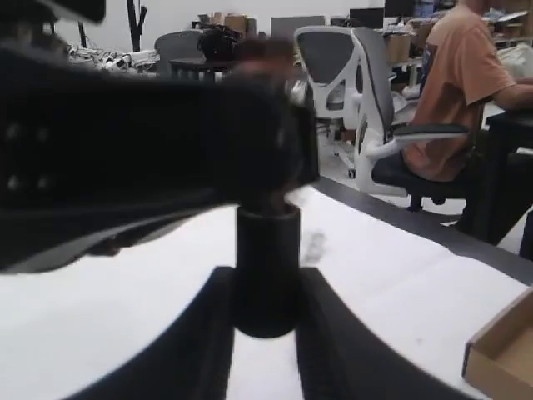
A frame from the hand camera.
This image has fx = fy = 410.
Q: What's the real length of the sleeve, longest dimension?
A: Around 33mm
Q: How wide is the sleeve where the fingers would close on it?
A: Around 18mm
